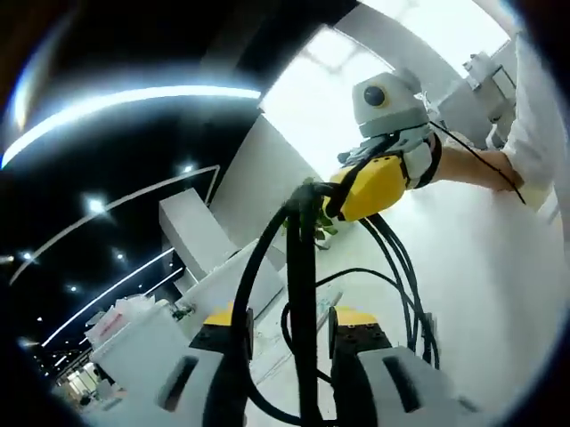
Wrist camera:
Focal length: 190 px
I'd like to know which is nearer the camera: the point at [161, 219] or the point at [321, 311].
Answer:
The point at [321, 311], by the look of it.
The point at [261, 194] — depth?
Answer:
I'd estimate 3.41m.
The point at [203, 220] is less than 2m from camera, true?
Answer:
no
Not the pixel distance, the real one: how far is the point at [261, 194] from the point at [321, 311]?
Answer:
About 3.18m apart.
